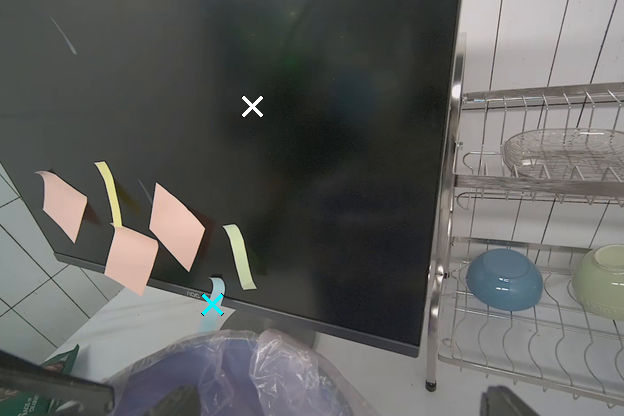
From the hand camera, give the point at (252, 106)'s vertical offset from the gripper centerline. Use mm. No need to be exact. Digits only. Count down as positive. -67
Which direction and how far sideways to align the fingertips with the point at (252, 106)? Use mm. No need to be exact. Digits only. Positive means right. -76
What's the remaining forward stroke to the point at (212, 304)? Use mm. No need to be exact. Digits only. 226
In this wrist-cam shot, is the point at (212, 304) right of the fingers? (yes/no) No
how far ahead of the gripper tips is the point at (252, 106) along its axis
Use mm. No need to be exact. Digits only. 196
